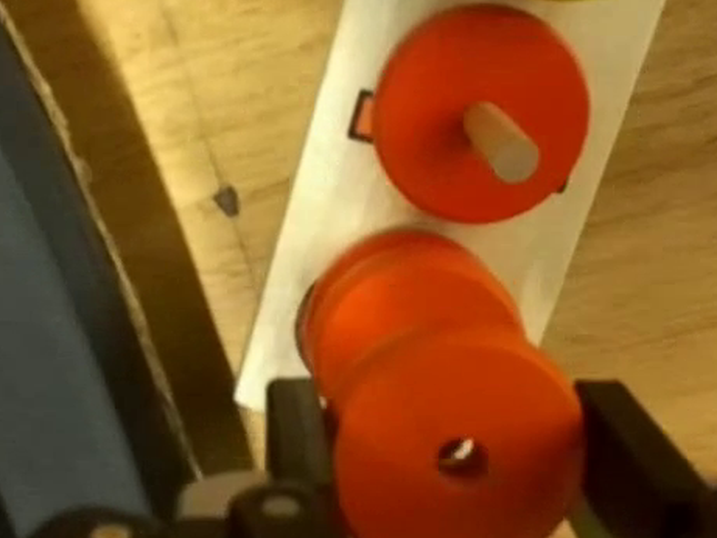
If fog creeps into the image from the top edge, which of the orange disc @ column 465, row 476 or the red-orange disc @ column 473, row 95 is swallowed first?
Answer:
the red-orange disc
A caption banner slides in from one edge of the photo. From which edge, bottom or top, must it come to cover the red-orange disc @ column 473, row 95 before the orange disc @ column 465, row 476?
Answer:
top
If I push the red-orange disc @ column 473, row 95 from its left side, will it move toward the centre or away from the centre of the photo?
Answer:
away from the centre
